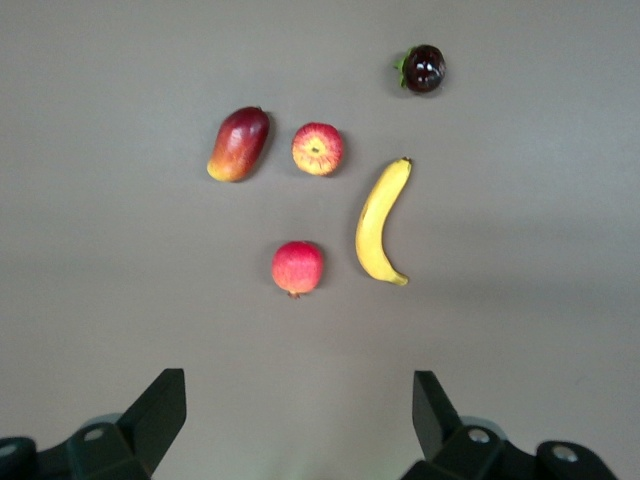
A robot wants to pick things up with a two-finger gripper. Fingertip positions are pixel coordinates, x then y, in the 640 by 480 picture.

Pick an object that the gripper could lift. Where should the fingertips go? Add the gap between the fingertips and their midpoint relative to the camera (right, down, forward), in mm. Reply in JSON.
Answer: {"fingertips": [[273, 248], [322, 282]], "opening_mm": 90, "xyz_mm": [-38, 32, 586]}

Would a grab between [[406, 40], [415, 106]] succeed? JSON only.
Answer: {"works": true}

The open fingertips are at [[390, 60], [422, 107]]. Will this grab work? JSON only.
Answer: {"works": false, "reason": "slips"}

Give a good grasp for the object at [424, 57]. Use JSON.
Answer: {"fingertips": [[395, 57], [446, 86]]}

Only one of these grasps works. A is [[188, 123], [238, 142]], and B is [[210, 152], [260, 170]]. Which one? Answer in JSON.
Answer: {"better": "B", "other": "finger_hits_object"}

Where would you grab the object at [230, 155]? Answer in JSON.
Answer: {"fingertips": [[216, 133], [267, 156]]}

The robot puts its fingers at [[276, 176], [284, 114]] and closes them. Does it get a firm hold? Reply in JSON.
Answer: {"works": false, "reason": "misses"}

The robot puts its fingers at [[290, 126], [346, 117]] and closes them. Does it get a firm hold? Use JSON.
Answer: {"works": false, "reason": "slips"}

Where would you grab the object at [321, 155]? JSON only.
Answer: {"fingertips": [[304, 177], [333, 120]]}

